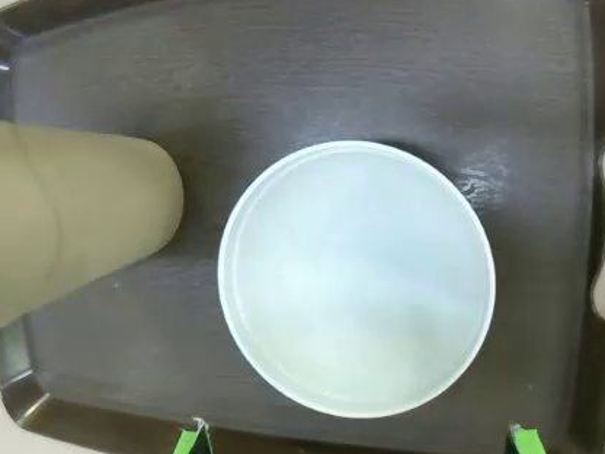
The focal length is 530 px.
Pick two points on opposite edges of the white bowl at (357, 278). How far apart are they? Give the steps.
Real size ~ 11.4 cm
Edges: (218, 280), (495, 280)
Size in pixels = 495 - 218 = 277 px
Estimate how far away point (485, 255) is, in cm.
19.7
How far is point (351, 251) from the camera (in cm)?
25.7
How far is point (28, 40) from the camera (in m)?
0.274
